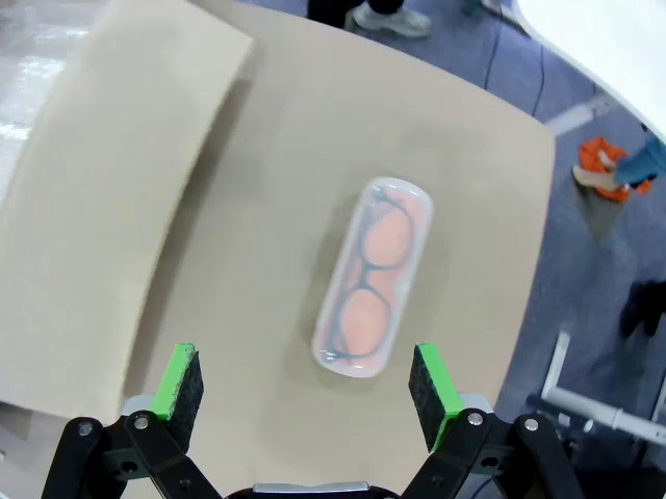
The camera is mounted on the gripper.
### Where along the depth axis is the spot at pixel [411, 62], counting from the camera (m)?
0.335 m

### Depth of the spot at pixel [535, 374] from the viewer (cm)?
132.6 cm

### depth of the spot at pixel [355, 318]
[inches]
12.1 in

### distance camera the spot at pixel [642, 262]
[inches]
57.7 in

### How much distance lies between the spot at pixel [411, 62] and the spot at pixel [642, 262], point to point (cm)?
190.0 cm

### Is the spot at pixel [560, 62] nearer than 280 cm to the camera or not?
yes

